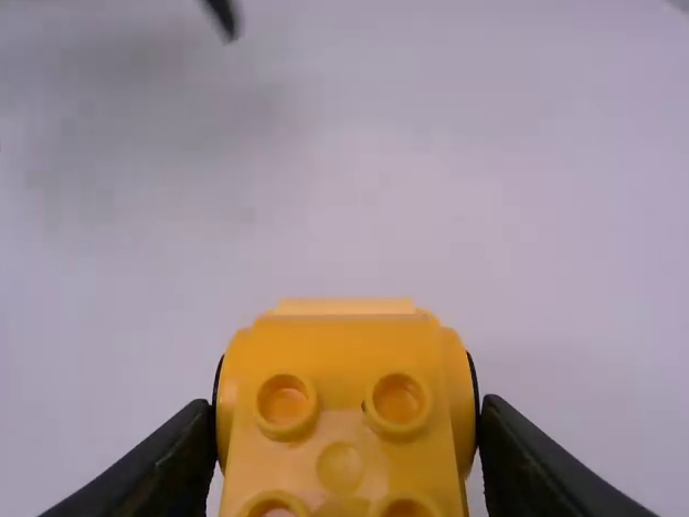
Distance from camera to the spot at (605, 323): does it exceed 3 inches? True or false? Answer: True
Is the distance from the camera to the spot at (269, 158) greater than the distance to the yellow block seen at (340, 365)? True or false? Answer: True
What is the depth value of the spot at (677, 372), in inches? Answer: Approx. 6.8 inches
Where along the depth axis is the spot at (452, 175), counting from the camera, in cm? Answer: Approx. 22.9 centimeters
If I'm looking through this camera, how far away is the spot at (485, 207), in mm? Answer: Approx. 218 millimeters
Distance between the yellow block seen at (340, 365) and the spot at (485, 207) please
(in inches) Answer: Approx. 6.7 inches
